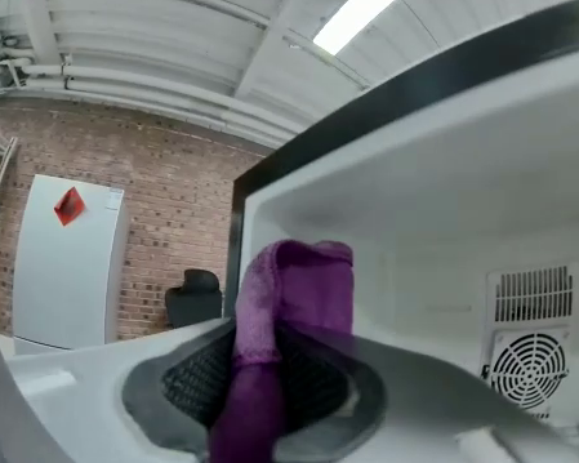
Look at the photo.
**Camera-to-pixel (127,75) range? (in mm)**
897 mm

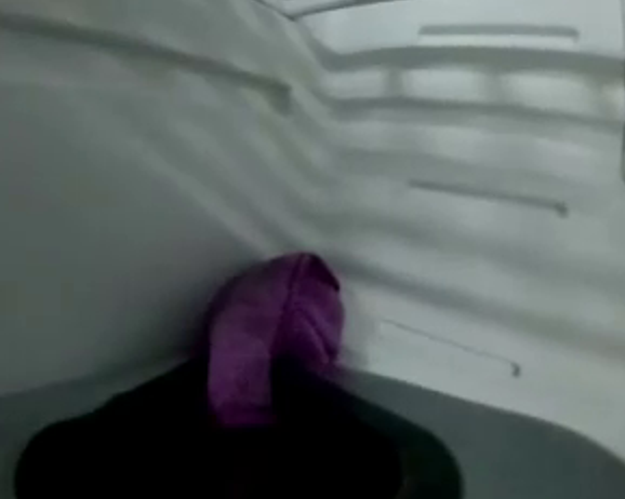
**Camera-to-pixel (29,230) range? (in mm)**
59 mm

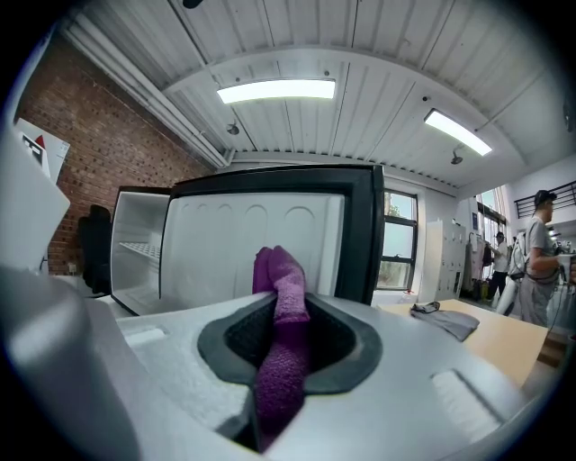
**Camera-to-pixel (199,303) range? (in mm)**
192 mm

